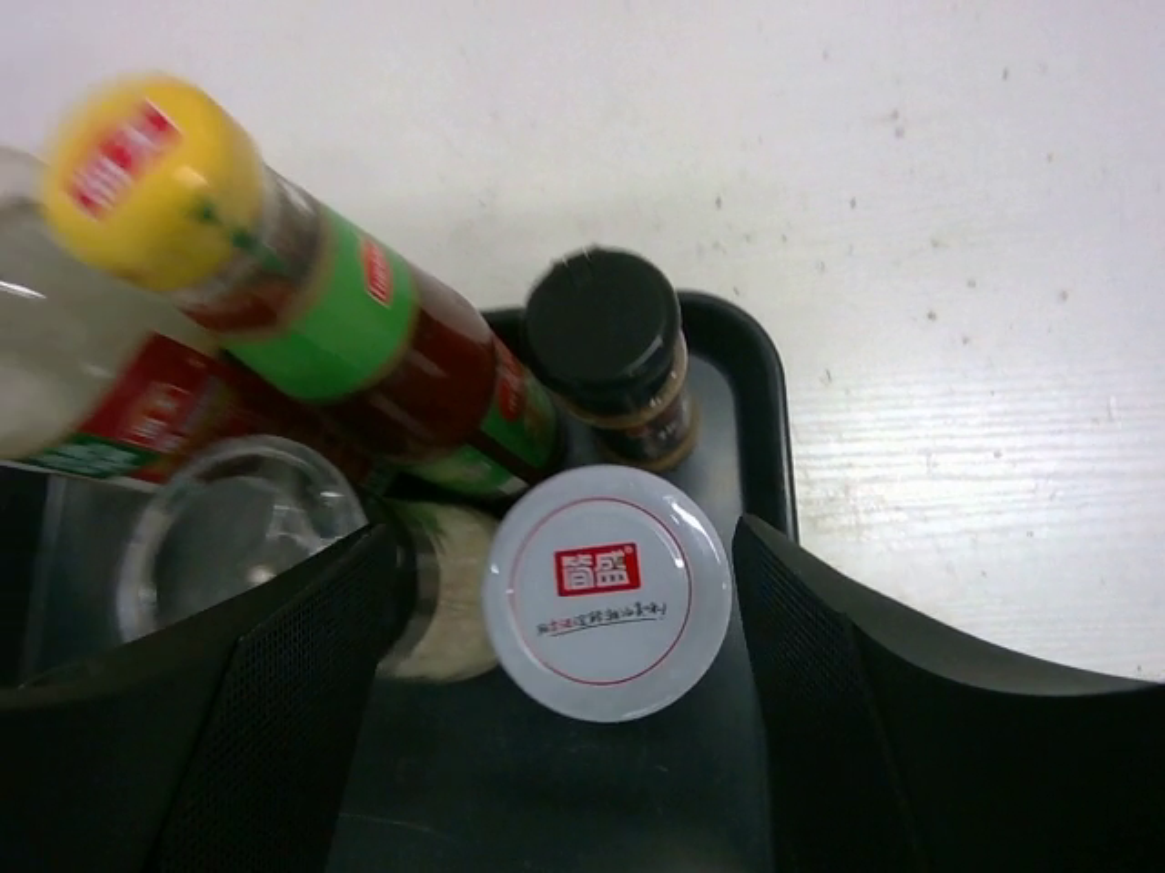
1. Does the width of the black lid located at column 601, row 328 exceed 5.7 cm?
no
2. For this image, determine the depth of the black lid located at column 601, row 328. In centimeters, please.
I'd estimate 17.9 cm.
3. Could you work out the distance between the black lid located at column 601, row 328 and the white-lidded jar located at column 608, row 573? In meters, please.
They're about 0.060 m apart.
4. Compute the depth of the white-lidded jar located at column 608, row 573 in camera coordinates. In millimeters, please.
173 mm or so.
